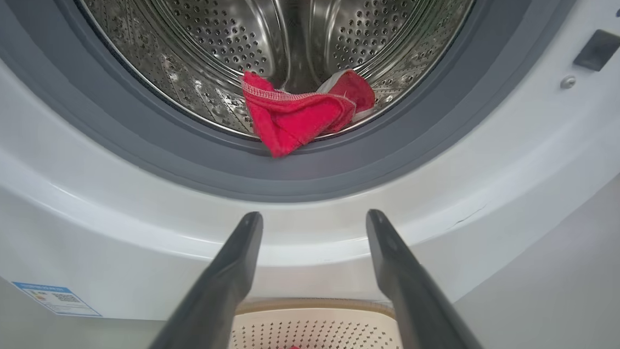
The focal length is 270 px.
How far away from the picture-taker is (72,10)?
17.7 cm

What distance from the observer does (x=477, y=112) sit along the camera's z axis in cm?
17.8

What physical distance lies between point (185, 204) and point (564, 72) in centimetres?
30.3

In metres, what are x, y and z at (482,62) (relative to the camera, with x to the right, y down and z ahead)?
(0.111, -0.073, 0.168)

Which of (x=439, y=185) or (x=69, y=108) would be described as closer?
(x=69, y=108)

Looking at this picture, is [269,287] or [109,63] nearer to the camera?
[109,63]

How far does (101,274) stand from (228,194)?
20.4 centimetres

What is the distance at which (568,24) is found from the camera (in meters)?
0.140

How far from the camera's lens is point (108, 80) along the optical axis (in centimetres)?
19.9

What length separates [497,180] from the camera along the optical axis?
0.736 feet

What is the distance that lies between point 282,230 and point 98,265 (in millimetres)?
208

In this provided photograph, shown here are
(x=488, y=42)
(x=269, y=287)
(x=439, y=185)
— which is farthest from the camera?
(x=269, y=287)

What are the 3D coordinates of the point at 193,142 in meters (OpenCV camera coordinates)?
(-0.103, -0.028, 0.239)

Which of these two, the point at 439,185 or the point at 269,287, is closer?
the point at 439,185

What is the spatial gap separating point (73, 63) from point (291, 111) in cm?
16.2

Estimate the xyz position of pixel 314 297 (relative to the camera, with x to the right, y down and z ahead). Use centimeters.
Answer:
(0.5, 16.2, 35.1)

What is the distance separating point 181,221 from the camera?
259 mm

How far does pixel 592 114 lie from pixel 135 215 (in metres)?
0.377

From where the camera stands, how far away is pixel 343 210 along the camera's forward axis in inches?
10.20

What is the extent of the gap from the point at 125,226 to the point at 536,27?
1.121ft

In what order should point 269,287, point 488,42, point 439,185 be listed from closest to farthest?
1. point 488,42
2. point 439,185
3. point 269,287

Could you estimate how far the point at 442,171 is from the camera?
0.224 meters

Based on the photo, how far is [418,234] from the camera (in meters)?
0.264
